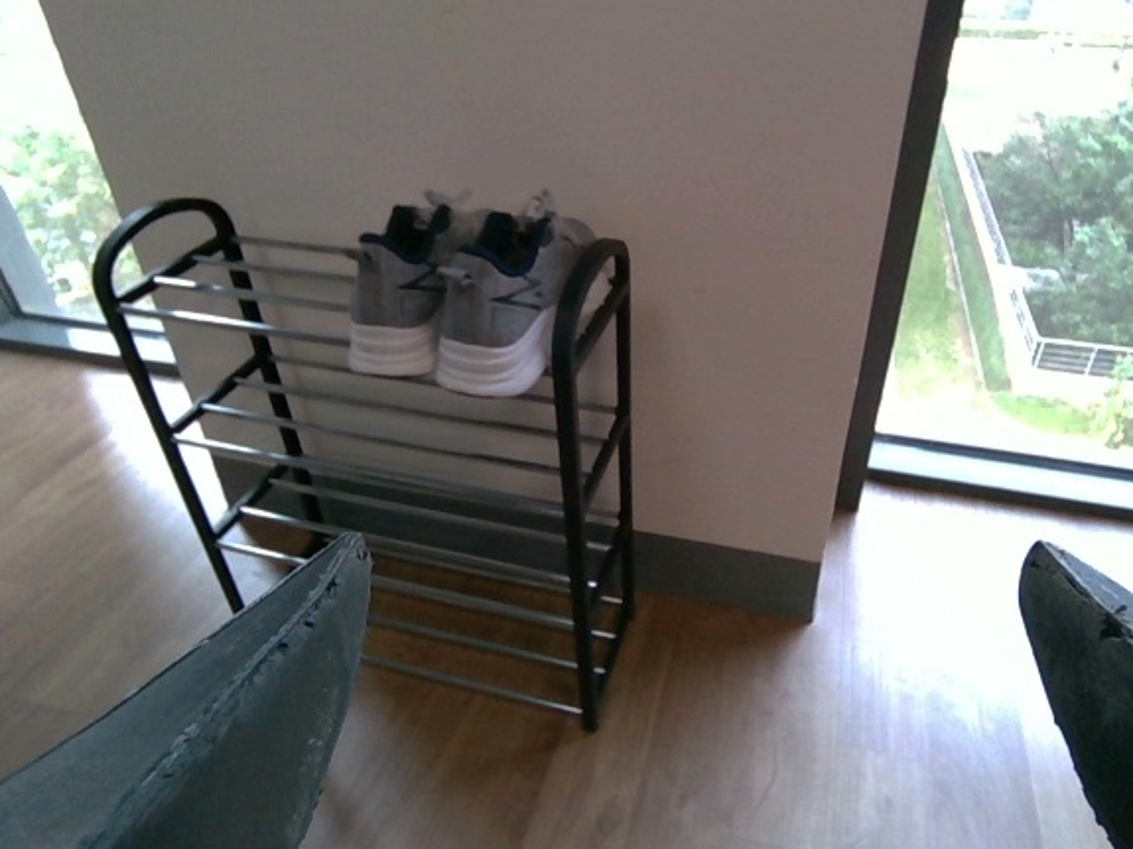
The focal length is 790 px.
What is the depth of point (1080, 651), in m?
0.09
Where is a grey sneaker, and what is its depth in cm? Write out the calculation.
Pixel: (505, 278)
Opposite edges: (442, 269), (554, 311)
Apparent size = √((554 - 442)² + (311 - 269)²) = 120 px
True size ≈ 8.8 cm
Depth = focal length × true size / apparent size = 790 × 8.8 / 120 = 57.9 cm
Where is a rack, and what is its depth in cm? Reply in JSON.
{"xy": [251, 306], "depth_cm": 83.9}
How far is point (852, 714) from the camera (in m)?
0.89
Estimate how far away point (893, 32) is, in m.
0.54
